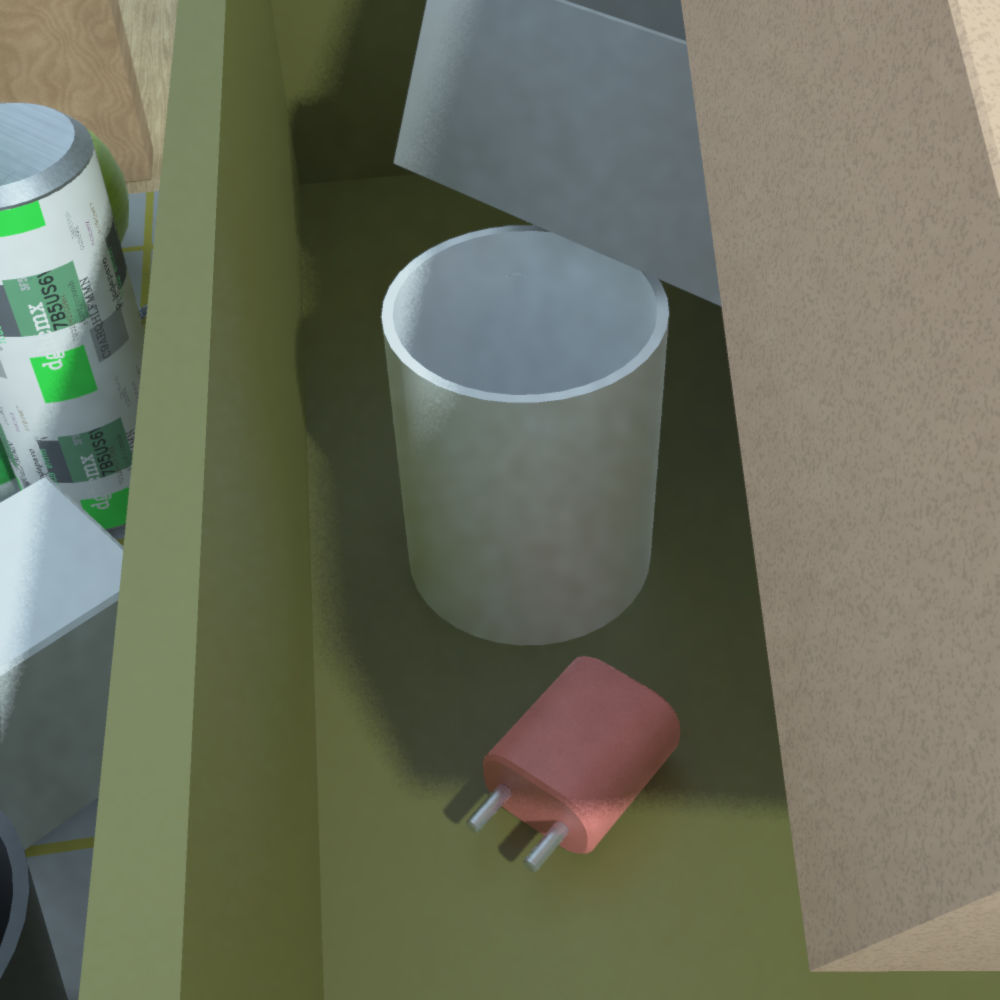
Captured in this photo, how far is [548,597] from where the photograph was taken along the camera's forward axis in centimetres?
40.2

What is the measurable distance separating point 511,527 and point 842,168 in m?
0.189

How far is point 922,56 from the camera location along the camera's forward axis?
0.184 m

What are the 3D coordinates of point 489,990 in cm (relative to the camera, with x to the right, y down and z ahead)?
(-0.3, 12.3, 34.2)

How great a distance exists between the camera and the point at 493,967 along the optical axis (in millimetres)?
346

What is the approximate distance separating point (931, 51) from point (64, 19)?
69.16 inches

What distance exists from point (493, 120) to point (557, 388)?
0.090 m

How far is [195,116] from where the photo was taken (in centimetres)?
31.8

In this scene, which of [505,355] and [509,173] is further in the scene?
[505,355]

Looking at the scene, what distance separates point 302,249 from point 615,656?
0.800ft

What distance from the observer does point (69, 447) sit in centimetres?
42.7

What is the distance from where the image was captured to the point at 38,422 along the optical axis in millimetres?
419

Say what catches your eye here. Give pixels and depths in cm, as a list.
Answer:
- mug [526, 469]: 36.4 cm

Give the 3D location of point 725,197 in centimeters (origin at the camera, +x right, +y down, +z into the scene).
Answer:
(4.2, -5.7, 25.7)

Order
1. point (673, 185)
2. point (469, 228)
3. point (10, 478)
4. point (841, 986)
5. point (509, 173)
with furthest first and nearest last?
point (469, 228), point (10, 478), point (509, 173), point (673, 185), point (841, 986)

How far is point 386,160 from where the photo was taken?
0.596 meters

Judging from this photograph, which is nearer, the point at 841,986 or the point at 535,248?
the point at 841,986

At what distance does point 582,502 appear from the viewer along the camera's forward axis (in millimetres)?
377
